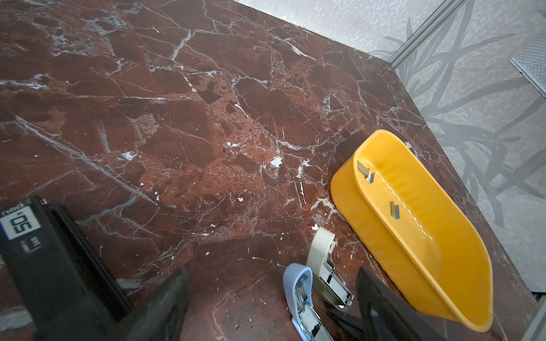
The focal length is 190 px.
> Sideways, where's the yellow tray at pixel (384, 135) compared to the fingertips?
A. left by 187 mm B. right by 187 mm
B.
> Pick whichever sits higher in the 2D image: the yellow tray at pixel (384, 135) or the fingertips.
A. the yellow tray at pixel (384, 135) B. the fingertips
A.
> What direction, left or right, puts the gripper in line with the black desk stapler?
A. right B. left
B.
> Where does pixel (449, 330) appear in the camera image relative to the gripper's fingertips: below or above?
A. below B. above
A.
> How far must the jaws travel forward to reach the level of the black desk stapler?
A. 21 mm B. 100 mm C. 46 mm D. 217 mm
A.
